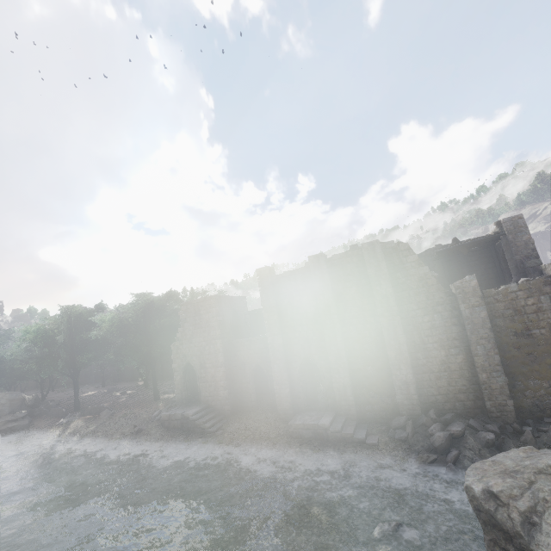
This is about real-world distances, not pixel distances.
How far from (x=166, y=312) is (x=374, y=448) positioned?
84.4 feet

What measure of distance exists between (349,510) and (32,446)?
2897cm

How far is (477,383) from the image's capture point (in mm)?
17453

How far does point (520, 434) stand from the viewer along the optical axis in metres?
15.9

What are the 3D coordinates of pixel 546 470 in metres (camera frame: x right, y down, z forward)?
(9.79, 7.05, 9.96)

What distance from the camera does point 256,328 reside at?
39.8 meters

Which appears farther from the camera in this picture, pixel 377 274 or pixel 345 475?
pixel 377 274

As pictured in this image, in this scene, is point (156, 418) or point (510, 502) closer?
point (510, 502)

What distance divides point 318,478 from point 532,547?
31.3ft

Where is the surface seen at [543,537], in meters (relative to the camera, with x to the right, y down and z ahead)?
(8.29, 8.10, 8.52)

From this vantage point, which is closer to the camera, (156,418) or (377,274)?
(377,274)

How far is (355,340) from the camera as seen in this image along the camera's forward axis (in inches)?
814

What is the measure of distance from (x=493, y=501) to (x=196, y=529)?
1276cm

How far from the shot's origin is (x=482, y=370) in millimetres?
17078

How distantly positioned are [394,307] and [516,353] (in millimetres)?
7228

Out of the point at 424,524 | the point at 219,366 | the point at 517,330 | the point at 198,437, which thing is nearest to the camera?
the point at 424,524

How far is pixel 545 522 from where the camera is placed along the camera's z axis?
346 inches

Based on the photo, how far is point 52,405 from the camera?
109 feet

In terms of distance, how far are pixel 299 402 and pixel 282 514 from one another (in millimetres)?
8954

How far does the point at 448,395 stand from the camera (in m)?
18.0

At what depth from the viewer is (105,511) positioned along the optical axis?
15.5m

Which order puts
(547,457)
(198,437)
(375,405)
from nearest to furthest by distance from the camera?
(547,457)
(375,405)
(198,437)

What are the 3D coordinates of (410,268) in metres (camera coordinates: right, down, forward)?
(9.61, -0.52, 19.66)
